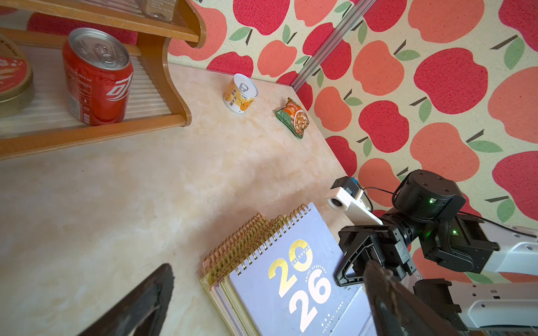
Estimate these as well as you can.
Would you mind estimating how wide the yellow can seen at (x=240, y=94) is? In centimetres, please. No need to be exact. 7 centimetres
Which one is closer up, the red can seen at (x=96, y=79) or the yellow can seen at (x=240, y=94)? The red can
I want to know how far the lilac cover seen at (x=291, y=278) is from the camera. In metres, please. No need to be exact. 0.24 metres
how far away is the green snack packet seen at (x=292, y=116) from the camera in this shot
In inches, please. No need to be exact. 25 inches
